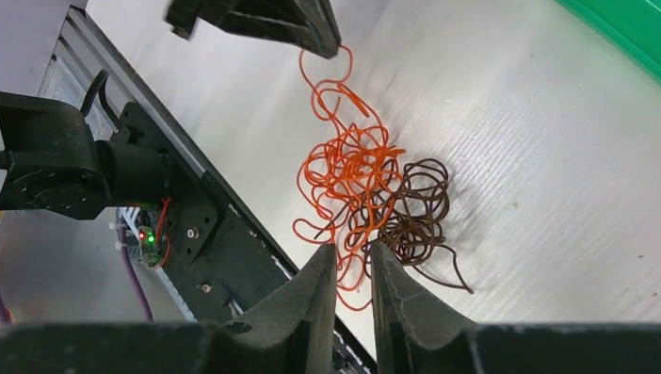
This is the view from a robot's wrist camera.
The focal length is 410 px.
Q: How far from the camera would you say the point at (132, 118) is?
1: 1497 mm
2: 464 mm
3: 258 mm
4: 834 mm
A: 2
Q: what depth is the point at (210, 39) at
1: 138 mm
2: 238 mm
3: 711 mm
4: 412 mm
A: 4
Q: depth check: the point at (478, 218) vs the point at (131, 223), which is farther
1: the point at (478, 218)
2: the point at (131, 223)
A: 2
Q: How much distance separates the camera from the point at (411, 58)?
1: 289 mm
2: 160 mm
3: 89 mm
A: 1
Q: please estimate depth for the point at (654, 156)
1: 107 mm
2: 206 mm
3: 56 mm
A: 2
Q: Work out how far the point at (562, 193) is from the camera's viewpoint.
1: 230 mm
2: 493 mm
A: 1
